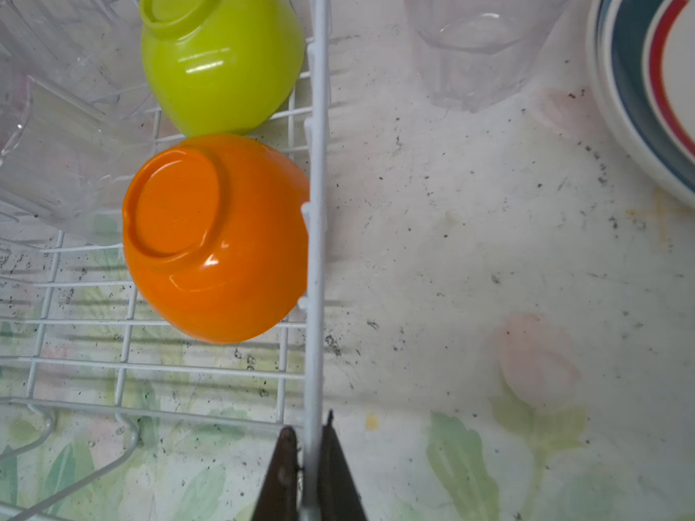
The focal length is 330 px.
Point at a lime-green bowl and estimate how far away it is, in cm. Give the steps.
Location: (221, 41)
Opposite edges: (141, 43), (303, 36)
Span in the image = √((303 − 141)² + (43 − 36)²) = 162 px
Real span ≈ 9.6 cm
Distance from the camera = focal length × real span ÷ span in the image = 330 × 9.6 ÷ 162 = 19.6 cm
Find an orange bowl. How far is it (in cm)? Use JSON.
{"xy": [215, 229], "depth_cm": 14.8}
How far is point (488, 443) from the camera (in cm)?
16.4
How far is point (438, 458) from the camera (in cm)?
17.0
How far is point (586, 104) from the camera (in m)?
0.184
